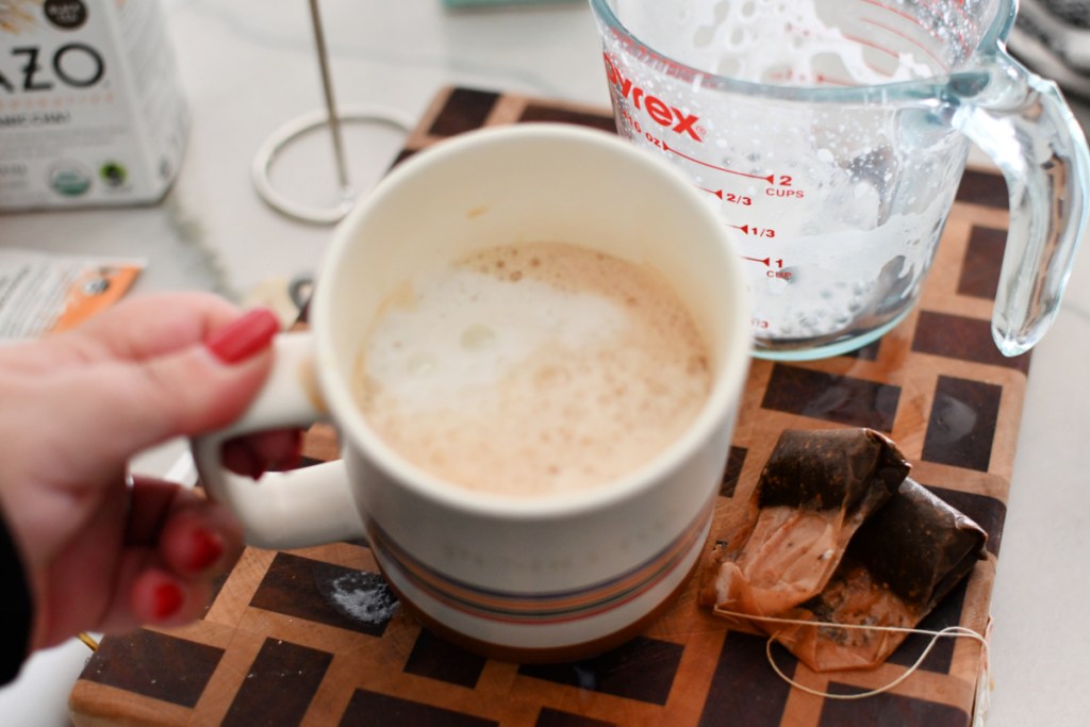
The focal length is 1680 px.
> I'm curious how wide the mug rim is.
About 87 mm
